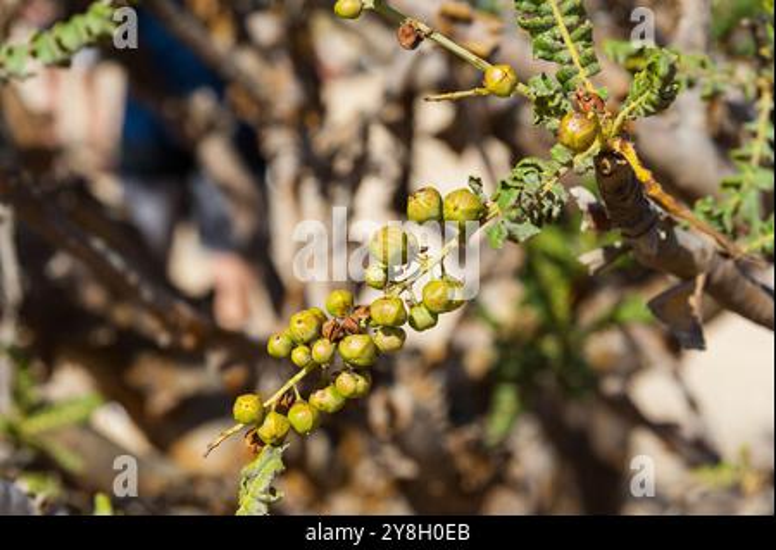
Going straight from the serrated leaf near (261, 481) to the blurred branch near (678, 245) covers 4.5 inches.
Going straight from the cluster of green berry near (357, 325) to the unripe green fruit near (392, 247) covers 0.7 inches.
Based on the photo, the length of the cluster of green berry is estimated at 2.6 inches.
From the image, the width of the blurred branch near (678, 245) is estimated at 0.4 inches.
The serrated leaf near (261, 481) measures 0.4 inches across.
